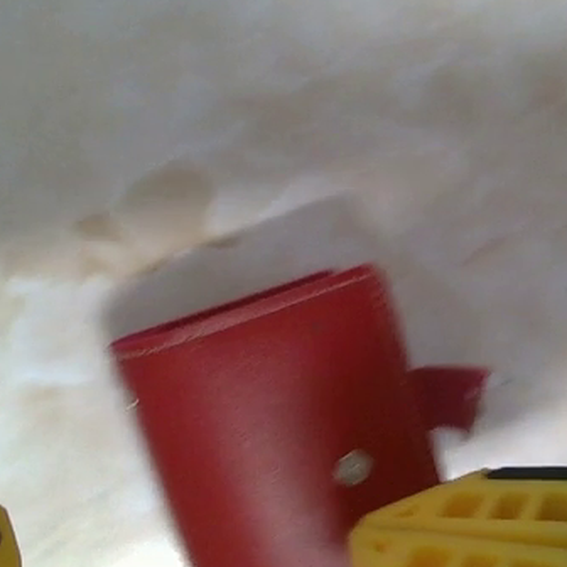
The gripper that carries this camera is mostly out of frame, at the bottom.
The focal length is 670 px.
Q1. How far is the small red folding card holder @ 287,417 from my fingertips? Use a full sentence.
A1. Right now, the small red folding card holder @ 287,417 is 9.1 cm from the gripper tips.

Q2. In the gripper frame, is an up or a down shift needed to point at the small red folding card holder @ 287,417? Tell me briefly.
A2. Go down.

